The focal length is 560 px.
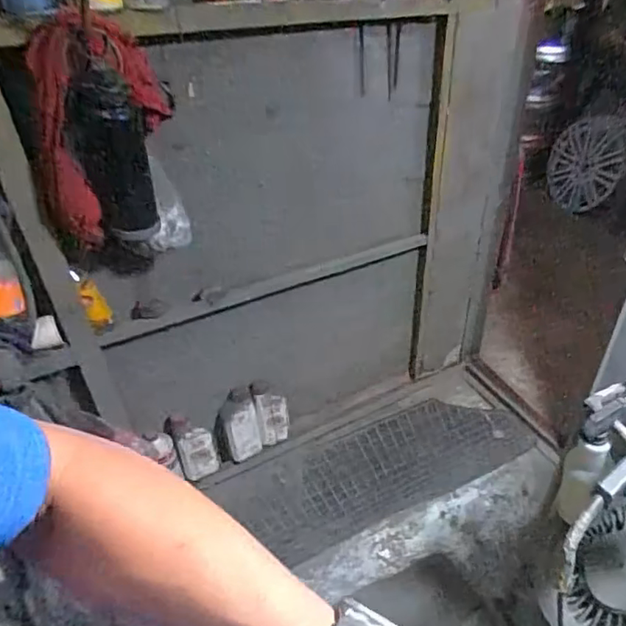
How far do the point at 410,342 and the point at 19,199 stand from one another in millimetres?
1116

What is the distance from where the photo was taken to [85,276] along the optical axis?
1.20 meters

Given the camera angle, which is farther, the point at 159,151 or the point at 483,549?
the point at 483,549

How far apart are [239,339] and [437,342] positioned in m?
0.71

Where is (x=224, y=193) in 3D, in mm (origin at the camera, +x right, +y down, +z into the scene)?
(-181, -257, 1326)

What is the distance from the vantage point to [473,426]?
1.71 metres

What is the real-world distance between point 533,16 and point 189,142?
925mm

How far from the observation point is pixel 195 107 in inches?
45.83

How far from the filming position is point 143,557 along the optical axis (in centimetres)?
32.2

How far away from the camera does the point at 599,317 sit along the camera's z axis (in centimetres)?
194.0

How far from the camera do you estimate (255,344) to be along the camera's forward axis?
1.45m

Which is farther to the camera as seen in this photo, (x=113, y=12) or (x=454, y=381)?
(x=454, y=381)

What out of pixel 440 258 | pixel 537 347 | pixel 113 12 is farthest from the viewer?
pixel 537 347

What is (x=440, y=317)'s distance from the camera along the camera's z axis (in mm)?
1800

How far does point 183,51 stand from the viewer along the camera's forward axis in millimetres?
1104

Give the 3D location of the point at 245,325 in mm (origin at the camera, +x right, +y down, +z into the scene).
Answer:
(-152, 39, 1437)

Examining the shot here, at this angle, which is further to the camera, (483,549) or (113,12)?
(483,549)

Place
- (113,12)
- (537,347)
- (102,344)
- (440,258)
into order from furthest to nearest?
(537,347), (440,258), (102,344), (113,12)

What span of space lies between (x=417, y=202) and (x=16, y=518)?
1.39 m

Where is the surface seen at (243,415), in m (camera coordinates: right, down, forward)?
(-0.172, 0.281, 1.525)

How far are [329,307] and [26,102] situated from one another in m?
0.81

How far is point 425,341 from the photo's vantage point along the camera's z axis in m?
1.80

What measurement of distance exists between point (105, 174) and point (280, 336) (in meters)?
0.58
